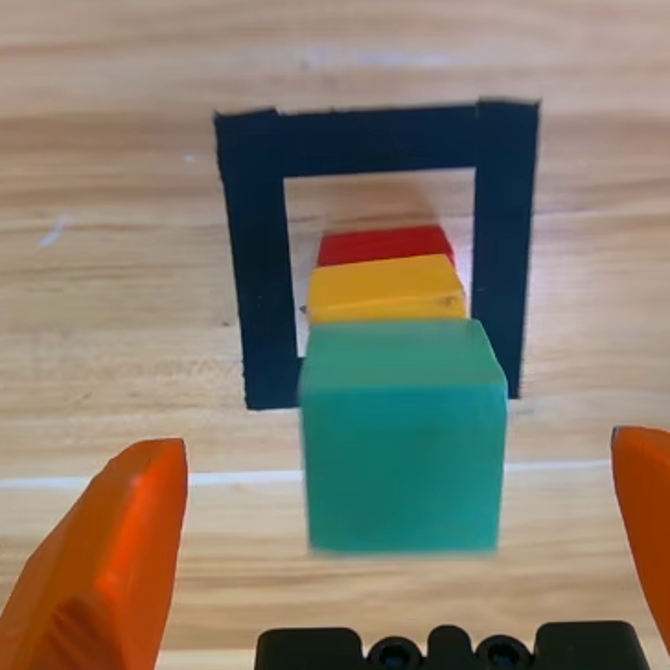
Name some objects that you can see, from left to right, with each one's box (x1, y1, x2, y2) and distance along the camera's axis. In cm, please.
- green cube: [300, 320, 508, 552]; 14.1 cm
- yellow cube: [307, 254, 468, 324]; 18.0 cm
- red cube: [317, 225, 455, 267]; 23.7 cm

